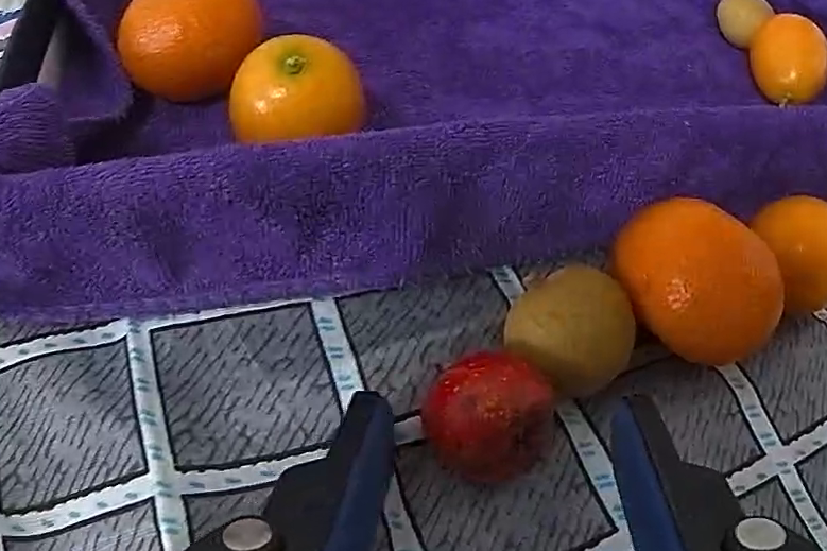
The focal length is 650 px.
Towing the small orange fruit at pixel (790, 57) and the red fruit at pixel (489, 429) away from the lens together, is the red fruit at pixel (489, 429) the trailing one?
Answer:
yes
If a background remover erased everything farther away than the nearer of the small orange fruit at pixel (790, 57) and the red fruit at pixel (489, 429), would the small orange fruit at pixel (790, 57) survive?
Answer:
no
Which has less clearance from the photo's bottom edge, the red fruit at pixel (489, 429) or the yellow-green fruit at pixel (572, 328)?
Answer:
the red fruit
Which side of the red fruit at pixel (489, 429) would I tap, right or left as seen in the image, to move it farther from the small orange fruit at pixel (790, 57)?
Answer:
right
